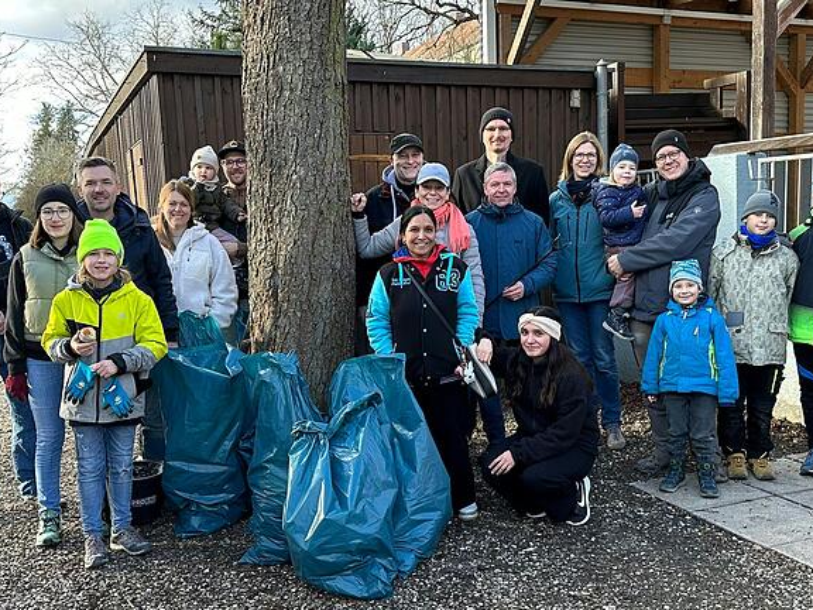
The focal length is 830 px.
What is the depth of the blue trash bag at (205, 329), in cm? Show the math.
Opposite edges: (178, 336), (225, 337)
Actual size ≈ 24.2 cm
Apparent size = √((225 − 178)² + (337 − 336)²) = 47 px
Depth = focal length × actual size ÷ apparent size = 830 × 24.2 ÷ 47 = 427.4 cm
